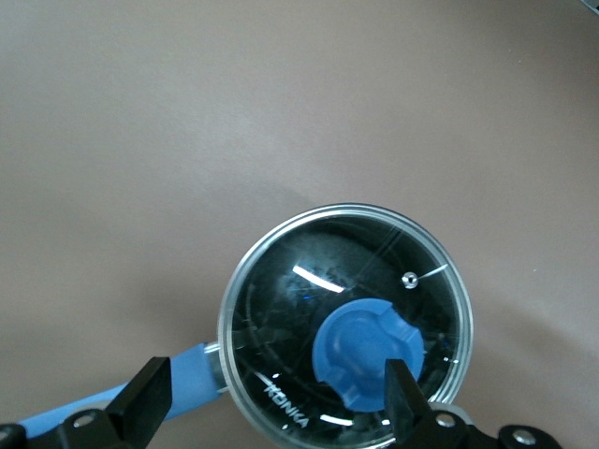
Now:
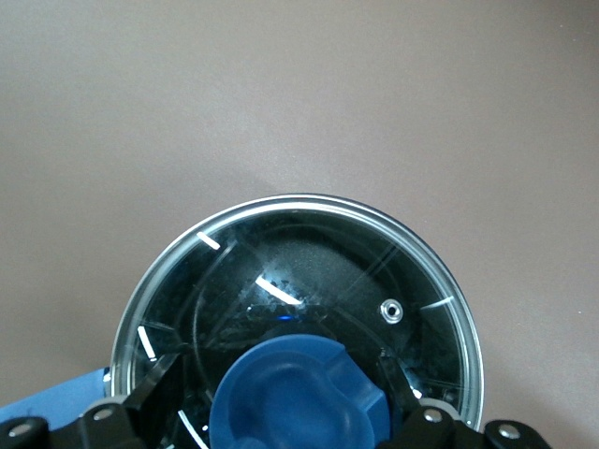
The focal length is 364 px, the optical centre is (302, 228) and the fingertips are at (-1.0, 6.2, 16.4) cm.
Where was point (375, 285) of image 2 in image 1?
[386, 263]
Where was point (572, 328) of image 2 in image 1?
[530, 283]
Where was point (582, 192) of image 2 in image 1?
[532, 180]
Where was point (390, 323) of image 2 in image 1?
[410, 288]
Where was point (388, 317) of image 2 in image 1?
[408, 284]
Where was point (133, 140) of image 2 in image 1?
[182, 164]
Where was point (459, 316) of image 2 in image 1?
[452, 278]
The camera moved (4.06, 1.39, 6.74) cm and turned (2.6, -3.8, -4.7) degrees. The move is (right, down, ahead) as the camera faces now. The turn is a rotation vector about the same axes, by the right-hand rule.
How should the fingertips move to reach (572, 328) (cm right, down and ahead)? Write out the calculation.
Same point in image 1: (530, 283)
Lens distortion: small
Corrected for the turn = (530, 283) rotated by (-2.6, 3.8, 4.7) degrees = (561, 324)
Disparity in x = 561 - 572 = -11 px
Pixels from centre = 561 - 302 = 259 px
Depth = (focal length × move right - pixels from centre × move ahead) / disparity = (364 × 4.06 - 259 × 6.74) / (-11) = (1477.84 - 1745.66) / (-11) = -267.82 / (-11) = 24.3 cm
Right of the camera ≈ 18.2 cm
Down from the camera ≈ 6.7 cm
From the fingertips = (right, down, depth) - fingertips = (18.2, 6.7, 24.3) - (-1.0, 6.2, 16.4) = (19.2, 0.5, 7.9) cm
Would closing now pinch that exact spot? no
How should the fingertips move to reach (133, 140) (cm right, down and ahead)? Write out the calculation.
Same point in image 1: (182, 164)
Lens distortion: small
Corrected for the turn = (182, 164) rotated by (-2.6, 3.8, 4.7) degrees = (214, 174)
Disparity in x = 214 - 133 = 81 px
Pixels from centre = 214 - 302 = -88 px
Depth = (focal length × move right - pixels from centre × move ahead) / disparity = (364 × 4.06 - (-88) × 6.74) / 81 = (1477.84 - (-593.12)) / 81 = 2070.96 / 81 = 25.6 cm
Right of the camera = (x - centre x) × depth / focal length = (133 - 302) × 25.6 / 364 = -11.9 cm
Down from the camera = (y - centre y) × depth / focal length = (140 - 228) × 25.6 / 364 = -6.2 cm
From the fingertips = (right, down, depth) - fingertips = (-11.9, -6.2, 25.6) - (-1.0, 6.2, 16.4) = (-10.9, -12.4, 9.2) cm
Would closing now pinch that exact spot? no
